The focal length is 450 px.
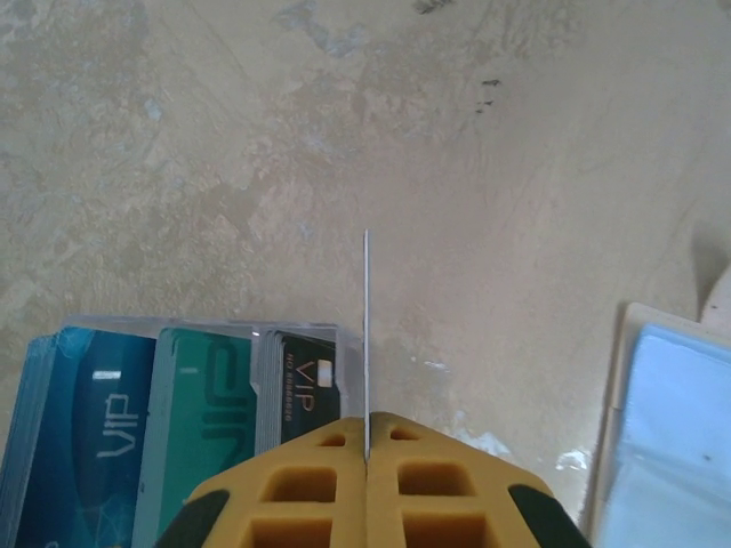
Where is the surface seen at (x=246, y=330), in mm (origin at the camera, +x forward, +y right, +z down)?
(175, -45, 23)

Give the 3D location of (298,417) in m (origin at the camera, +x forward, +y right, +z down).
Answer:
(0.169, -0.024, 0.056)

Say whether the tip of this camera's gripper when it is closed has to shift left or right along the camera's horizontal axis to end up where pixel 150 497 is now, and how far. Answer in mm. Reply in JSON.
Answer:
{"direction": "left", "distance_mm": 70}

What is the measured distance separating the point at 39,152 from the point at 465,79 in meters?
0.255

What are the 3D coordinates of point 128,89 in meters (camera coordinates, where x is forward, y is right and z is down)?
(0.263, -0.139, -0.108)

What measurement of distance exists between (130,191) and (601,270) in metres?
0.264

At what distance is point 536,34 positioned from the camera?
0.299m

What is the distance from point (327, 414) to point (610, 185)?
214mm

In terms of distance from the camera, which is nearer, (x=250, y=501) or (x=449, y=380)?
(x=250, y=501)

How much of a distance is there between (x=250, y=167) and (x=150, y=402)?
0.144 metres

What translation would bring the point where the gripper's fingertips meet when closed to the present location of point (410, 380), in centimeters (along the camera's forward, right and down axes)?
(12.7, 2.4, 2.0)

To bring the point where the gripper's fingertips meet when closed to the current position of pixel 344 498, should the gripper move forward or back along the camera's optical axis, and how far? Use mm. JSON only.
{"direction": "back", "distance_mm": 33}

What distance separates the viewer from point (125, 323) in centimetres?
21.8

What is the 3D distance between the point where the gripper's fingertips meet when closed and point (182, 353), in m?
0.094

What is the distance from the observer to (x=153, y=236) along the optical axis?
0.235 metres

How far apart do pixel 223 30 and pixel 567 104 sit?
22.5 cm

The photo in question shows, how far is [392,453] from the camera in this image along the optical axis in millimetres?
72

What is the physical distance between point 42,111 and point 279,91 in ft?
0.448

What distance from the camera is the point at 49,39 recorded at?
271mm

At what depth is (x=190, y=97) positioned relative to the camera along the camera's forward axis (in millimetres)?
264

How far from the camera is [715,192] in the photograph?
0.268 m

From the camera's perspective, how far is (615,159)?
27.1cm

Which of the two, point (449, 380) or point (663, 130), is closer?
point (449, 380)

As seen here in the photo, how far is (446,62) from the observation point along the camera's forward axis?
28.6 centimetres

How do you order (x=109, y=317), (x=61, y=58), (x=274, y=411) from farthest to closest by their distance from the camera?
(x=61, y=58) > (x=109, y=317) > (x=274, y=411)

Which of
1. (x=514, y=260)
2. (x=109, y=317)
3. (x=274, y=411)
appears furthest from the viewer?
(x=514, y=260)

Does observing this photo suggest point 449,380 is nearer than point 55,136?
Yes
